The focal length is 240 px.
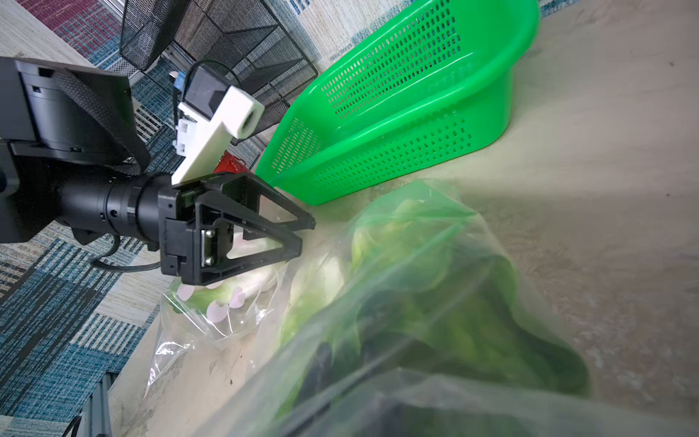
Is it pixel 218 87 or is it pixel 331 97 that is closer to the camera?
pixel 218 87

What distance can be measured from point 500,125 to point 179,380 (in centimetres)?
55.8

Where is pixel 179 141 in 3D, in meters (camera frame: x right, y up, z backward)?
(-0.146, 0.061, -0.215)

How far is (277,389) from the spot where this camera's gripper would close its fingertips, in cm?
16.2

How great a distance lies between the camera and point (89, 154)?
0.18 meters

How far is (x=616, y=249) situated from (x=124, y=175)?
1.237 feet

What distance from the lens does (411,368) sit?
134mm

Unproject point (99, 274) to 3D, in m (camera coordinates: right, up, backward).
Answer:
(-0.611, -0.136, -0.608)

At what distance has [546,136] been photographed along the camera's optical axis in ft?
0.77

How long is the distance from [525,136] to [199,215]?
308mm

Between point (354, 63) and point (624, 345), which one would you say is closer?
point (624, 345)

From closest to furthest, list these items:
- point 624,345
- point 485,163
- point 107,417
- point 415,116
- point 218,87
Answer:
point 624,345, point 218,87, point 415,116, point 485,163, point 107,417

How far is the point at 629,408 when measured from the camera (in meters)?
0.13

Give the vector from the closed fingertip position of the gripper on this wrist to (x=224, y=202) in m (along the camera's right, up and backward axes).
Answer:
(-0.096, 0.061, -0.097)

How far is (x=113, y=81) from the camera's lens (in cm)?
18.2

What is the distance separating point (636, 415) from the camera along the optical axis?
0.405 ft

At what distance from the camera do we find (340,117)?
1.667ft

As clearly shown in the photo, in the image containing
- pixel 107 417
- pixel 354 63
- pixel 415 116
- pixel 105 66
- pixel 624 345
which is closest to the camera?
pixel 624 345

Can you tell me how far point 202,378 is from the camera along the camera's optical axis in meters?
0.36

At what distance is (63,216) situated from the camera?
198 millimetres

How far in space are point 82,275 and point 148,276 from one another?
0.13 metres

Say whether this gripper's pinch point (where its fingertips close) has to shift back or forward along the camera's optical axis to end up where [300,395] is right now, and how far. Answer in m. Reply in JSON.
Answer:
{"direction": "back", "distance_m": 0.028}

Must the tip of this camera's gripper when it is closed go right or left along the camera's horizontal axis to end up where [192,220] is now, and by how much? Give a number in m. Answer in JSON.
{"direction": "left", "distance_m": 0.122}

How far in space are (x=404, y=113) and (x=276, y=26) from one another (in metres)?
0.43

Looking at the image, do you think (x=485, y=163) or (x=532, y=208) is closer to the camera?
(x=532, y=208)

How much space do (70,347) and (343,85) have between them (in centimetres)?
83.3

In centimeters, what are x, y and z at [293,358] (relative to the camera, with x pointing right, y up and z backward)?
(-3.7, -9.4, -17.4)
